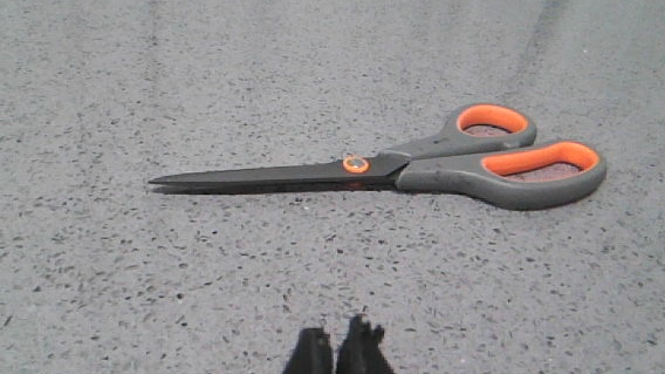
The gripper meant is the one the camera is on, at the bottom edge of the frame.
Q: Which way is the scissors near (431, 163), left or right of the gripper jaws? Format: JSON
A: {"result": "right"}
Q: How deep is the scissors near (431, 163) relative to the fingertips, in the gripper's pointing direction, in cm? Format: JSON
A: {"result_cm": 13.9}
